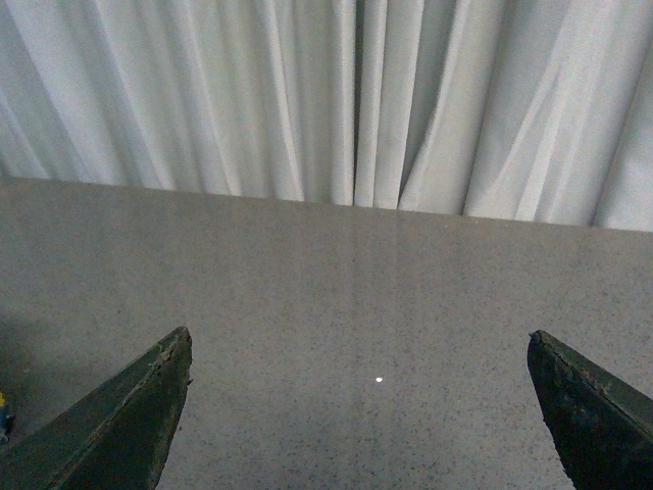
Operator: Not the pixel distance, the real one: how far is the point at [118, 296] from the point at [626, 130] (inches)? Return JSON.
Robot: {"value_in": 27}
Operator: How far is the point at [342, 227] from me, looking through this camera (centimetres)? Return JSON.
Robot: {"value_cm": 63}
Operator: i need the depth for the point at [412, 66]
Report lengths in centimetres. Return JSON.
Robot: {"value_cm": 52}
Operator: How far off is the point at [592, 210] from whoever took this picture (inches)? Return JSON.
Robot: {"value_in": 24}
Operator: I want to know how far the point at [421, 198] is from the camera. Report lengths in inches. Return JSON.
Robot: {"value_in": 26}
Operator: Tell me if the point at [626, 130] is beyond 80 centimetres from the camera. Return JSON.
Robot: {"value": false}
